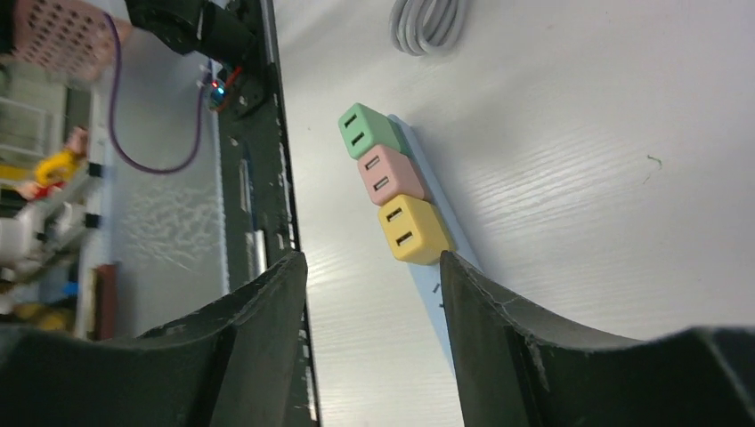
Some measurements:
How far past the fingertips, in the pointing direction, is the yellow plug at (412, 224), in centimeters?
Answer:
Around 6.5 centimeters forward.
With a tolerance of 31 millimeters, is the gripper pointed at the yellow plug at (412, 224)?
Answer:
no
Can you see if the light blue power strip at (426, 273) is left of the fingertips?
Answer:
no
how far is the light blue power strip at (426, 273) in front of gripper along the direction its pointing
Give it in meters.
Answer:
0.063 meters in the pointing direction.
